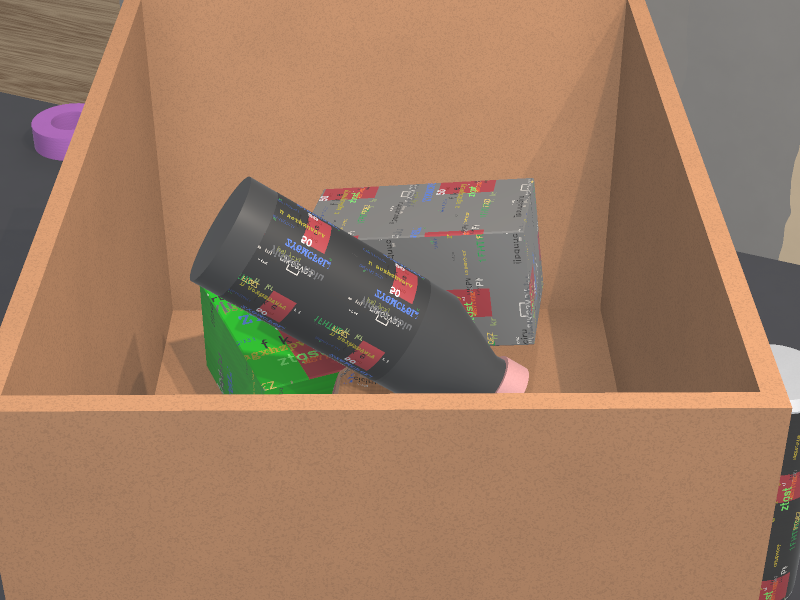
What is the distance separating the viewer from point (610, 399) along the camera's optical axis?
0.559 meters

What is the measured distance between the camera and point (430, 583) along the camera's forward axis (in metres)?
0.602

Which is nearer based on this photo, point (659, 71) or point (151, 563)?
point (151, 563)

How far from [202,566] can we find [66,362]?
0.130 meters

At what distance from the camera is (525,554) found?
0.594 metres

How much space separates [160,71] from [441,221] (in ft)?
0.699

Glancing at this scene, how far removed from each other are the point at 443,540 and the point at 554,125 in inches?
15.70

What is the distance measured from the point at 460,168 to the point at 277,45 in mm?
137

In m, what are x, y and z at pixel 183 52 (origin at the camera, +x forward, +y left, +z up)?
(0.898, 0.128, 0.146)

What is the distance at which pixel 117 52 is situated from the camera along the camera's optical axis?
2.679 feet

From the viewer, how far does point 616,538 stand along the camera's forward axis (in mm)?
589

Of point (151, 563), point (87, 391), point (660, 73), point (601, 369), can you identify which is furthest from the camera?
point (601, 369)

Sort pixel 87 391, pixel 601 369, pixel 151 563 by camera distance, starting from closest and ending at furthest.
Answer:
pixel 151 563 < pixel 87 391 < pixel 601 369

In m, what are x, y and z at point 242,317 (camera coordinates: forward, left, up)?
(0.878, 0.091, -0.010)

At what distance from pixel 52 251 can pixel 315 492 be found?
0.165 metres

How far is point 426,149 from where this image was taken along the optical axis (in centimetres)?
93.5

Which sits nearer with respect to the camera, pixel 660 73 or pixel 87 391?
pixel 87 391

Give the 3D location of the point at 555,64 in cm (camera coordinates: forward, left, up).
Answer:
(90.4, -9.2, 14.0)

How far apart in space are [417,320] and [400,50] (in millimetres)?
223

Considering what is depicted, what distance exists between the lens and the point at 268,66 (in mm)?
904

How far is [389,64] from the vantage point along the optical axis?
0.903 metres

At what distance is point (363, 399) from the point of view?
0.559 meters
